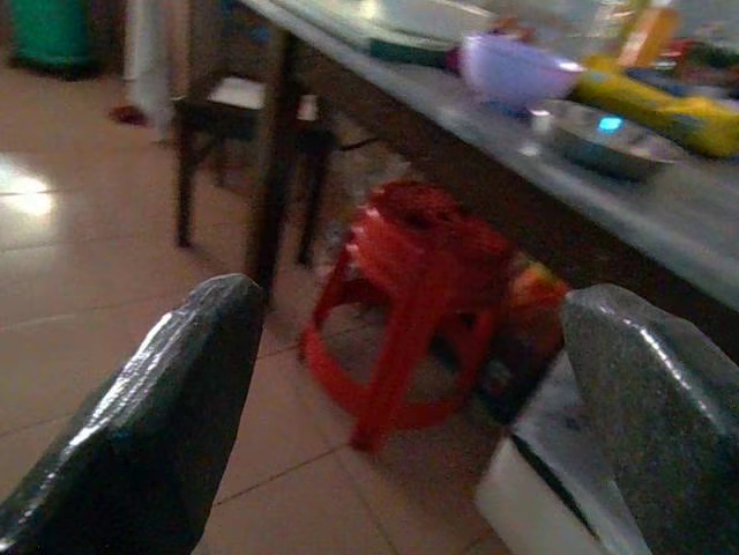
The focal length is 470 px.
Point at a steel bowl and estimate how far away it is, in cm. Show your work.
Location: (598, 147)
Edges: (530, 111), (664, 167)
Size in the image = sqrt((664 - 530)^2 + (167 - 111)^2) = 145 px
True size: about 13.7 cm
Depth = focal length * true size / size in the image = 470 * 13.7 / 145 = 44.4 cm
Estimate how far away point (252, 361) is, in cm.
9.5
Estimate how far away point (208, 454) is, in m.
0.073
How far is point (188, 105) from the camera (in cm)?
107.6
